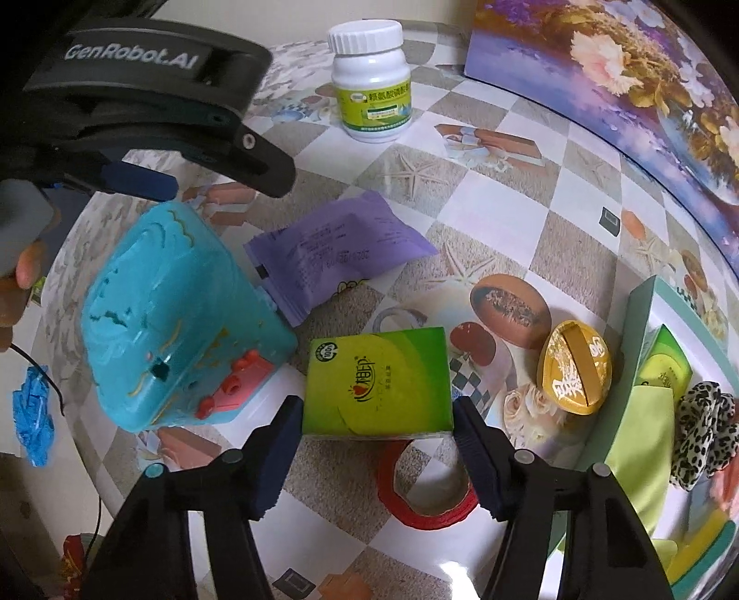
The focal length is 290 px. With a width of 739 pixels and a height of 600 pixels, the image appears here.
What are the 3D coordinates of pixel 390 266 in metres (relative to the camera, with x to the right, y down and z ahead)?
(0.009, -0.033, 0.153)

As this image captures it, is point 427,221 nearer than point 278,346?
No

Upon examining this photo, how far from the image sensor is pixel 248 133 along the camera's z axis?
0.211 ft

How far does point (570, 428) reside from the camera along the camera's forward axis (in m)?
0.124

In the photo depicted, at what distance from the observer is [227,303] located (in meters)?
0.078

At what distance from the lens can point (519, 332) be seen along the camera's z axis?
0.470ft

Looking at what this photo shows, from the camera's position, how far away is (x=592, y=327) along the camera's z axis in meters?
0.138

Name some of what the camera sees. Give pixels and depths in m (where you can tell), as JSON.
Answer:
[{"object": "green tissue pack", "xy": [377, 381], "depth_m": 0.113}, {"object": "leopard scrunchie", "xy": [702, 434]}, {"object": "green tray", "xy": [642, 369]}, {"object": "red tape ring", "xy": [427, 485]}, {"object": "purple soft packet", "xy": [337, 252], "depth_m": 0.139}, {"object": "green cloth", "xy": [640, 439]}]

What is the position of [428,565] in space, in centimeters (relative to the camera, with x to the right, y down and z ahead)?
(2.9, 13.0, 11.1)

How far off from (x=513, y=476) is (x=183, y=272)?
119 millimetres

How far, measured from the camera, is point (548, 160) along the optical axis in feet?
0.584

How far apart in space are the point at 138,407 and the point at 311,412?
7.0 cm

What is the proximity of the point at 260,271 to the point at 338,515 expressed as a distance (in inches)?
5.30

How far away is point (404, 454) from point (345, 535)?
5.7 cm

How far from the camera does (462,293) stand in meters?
0.153

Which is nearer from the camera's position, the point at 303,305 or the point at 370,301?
the point at 303,305

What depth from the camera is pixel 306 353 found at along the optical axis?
15.2 centimetres
